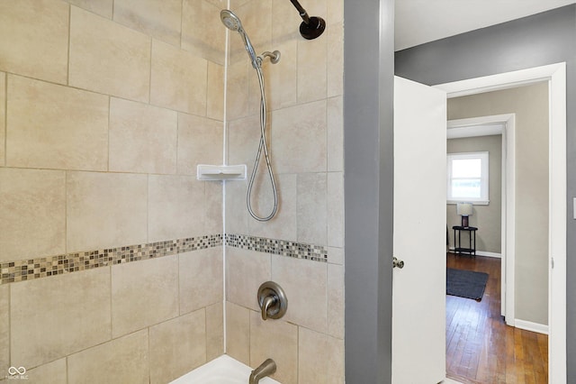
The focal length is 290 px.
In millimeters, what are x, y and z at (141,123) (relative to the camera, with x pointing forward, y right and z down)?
(1293, -660, -307)

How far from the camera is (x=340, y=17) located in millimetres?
1234

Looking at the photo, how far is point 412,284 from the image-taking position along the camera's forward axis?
1.83 metres

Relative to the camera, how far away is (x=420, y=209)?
74.1 inches

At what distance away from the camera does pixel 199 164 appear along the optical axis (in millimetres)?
1530

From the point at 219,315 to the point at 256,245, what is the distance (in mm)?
487

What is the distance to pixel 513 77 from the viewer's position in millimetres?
2033

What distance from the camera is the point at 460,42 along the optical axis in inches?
87.9

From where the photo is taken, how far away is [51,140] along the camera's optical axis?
1044 millimetres

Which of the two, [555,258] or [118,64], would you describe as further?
[555,258]

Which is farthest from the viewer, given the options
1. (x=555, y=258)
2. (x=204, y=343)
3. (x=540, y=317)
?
(x=540, y=317)

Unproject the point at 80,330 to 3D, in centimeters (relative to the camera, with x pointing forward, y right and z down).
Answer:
(112, -81, 54)

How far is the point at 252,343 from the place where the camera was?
1533 millimetres

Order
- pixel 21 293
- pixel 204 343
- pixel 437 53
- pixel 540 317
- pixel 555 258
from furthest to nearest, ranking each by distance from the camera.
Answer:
pixel 540 317 → pixel 437 53 → pixel 555 258 → pixel 204 343 → pixel 21 293

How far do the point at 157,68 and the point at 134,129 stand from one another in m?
0.32

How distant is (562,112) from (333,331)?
203cm

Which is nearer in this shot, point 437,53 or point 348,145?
point 348,145

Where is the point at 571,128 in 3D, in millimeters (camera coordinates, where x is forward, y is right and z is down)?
(1827, 1806, -405)

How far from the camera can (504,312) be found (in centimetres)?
316

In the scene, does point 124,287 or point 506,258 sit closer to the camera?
point 124,287

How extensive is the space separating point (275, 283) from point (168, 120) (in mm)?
956

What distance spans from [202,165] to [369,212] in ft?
2.98

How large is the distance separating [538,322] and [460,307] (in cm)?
74
